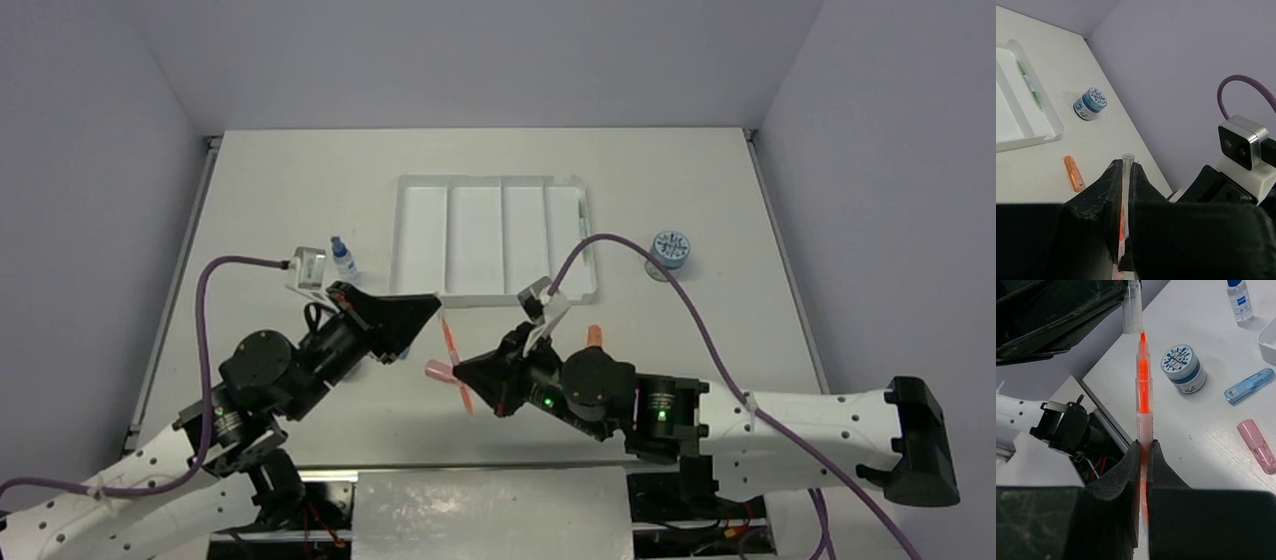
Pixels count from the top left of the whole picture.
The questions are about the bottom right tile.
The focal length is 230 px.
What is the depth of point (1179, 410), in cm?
43.7
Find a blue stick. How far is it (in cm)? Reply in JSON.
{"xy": [1249, 385], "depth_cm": 37.4}
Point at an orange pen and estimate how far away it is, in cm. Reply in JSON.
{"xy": [1143, 391], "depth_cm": 13.1}
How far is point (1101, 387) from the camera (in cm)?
59.4
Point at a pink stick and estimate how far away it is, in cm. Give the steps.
Position in the image: (1258, 446)
Opposite edges: (1243, 421), (1274, 473)
Size in pixels = sqrt((1274 - 1243)**2 + (473 - 421)**2) = 61 px
True size ~ 8.6 cm
Distance = focal length * true size / size in pixels = 230 * 8.6 / 61 = 32.4 cm
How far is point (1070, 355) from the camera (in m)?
0.65
